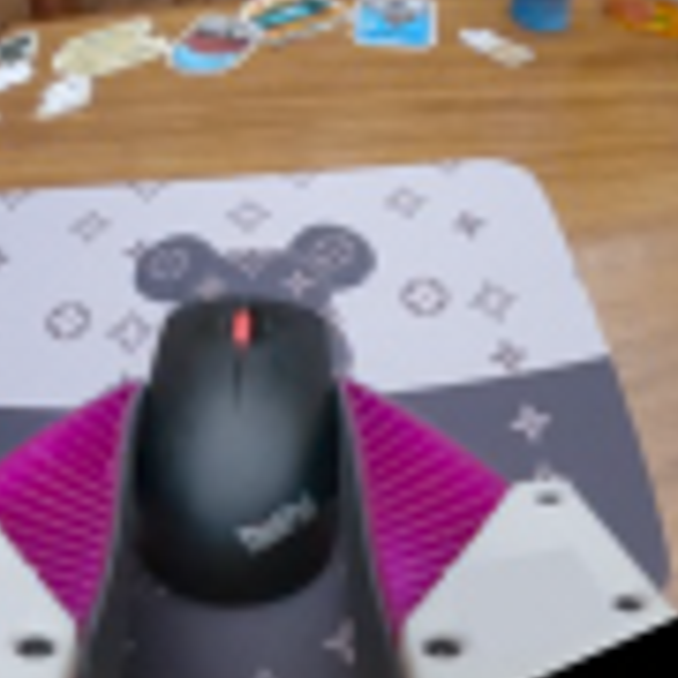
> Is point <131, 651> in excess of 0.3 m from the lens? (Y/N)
N.
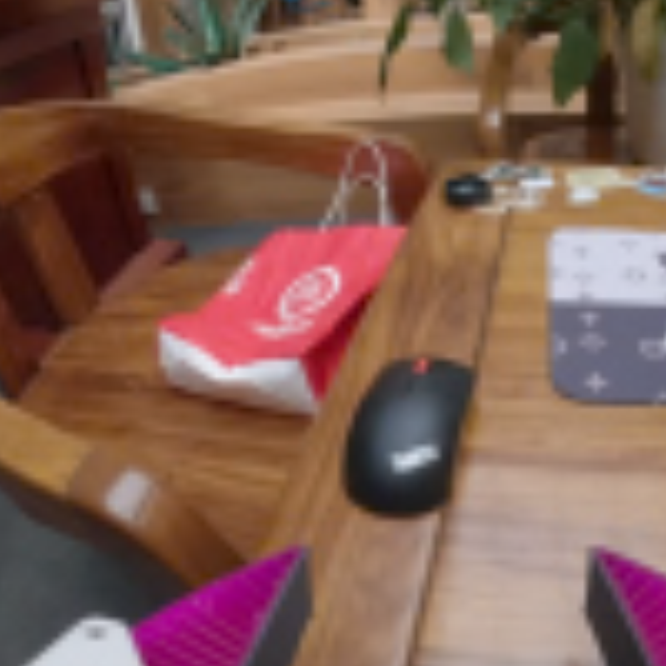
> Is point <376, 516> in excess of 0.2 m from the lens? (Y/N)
Y.
